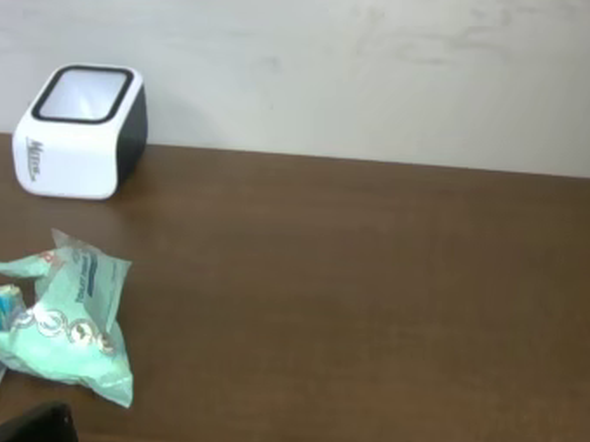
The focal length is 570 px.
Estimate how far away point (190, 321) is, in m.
0.373
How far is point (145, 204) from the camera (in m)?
0.506
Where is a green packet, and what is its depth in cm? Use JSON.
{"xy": [61, 343], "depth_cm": 29.7}
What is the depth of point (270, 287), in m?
0.412
